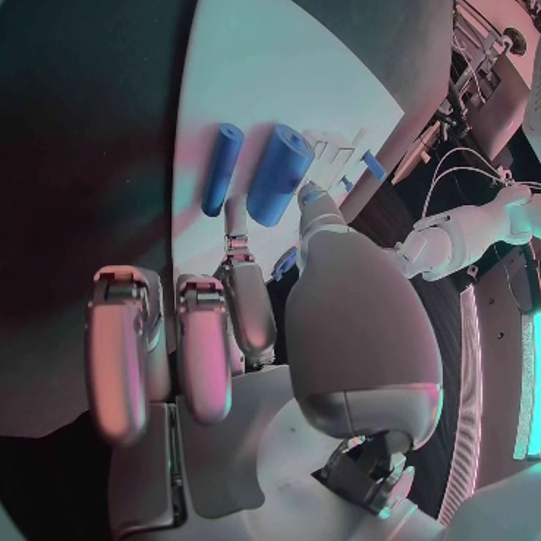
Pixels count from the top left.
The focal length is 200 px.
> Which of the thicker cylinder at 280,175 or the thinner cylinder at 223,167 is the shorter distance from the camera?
the thinner cylinder
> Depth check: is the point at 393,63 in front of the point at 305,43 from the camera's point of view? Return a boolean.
false
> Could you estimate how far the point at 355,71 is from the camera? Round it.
approximately 0.12 m
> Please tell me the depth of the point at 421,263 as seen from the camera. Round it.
approximately 0.32 m
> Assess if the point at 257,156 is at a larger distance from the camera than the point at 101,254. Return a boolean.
true
